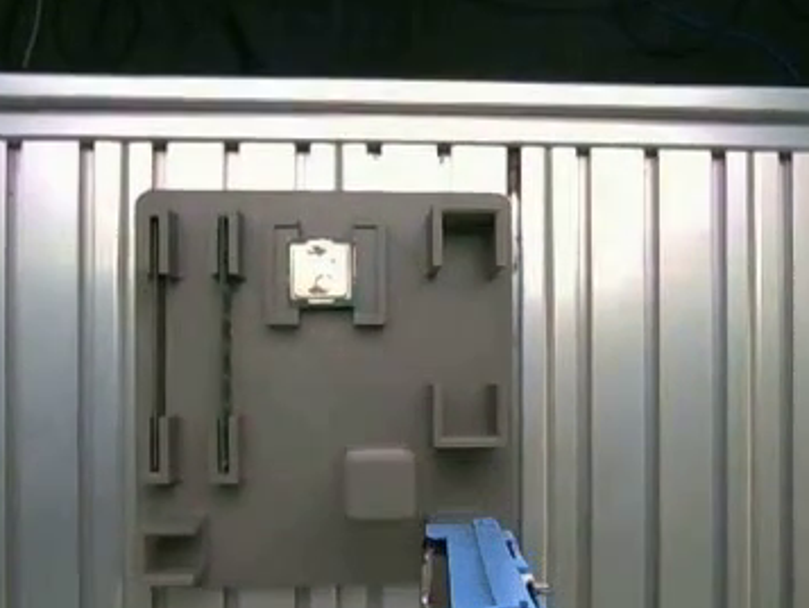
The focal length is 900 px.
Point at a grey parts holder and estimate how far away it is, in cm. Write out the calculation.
Pixel: (325, 339)
Opposite edges: (326, 196), (326, 584)
Apparent size = 584 − 196 = 388 px
Real size ≈ 21.4 cm
Distance from the camera = focal length × real size / apparent size = 900 × 21.4 / 388 = 49.6 cm
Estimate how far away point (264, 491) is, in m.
0.492
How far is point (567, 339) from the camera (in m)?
0.513
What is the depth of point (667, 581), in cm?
51.6
